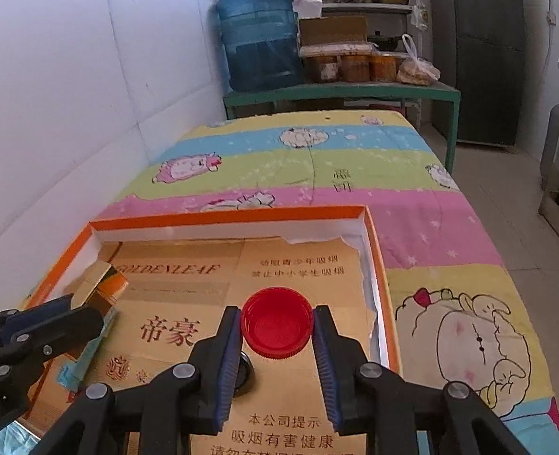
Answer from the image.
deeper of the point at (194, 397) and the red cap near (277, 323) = The red cap near (277, 323)
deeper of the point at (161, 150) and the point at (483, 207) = The point at (483, 207)
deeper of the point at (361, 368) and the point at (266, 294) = The point at (266, 294)
